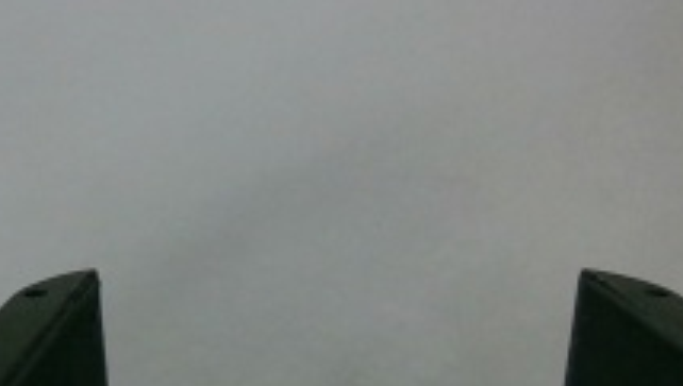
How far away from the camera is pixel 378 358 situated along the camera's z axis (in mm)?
144

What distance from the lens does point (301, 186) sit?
0.169 meters

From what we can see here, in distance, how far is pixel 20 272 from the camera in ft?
0.513

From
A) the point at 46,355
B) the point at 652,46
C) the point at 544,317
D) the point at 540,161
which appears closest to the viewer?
the point at 46,355

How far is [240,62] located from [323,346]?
87 mm

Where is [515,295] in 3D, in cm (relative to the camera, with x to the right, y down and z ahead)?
(3.7, 2.2, 15.2)

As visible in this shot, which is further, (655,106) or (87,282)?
(655,106)

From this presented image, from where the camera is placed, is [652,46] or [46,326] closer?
[46,326]

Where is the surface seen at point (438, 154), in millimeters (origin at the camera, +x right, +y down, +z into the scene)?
(23, -9, 174)

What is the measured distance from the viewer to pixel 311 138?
0.584 ft

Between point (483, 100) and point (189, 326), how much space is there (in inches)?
3.71

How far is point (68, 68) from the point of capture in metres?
0.194

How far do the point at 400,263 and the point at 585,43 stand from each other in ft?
0.279

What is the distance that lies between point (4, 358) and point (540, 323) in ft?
0.366

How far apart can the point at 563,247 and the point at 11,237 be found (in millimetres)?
130

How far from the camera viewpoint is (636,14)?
0.660ft

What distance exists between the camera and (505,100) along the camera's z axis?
0.184 metres

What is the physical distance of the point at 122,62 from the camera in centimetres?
19.5

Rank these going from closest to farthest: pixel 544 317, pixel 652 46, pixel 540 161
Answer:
pixel 544 317, pixel 540 161, pixel 652 46

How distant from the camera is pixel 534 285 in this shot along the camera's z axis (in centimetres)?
15.3

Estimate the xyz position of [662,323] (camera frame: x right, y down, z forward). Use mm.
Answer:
(38, 16, 85)

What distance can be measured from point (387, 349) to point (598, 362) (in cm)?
5.6

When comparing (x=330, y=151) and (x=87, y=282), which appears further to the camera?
(x=330, y=151)
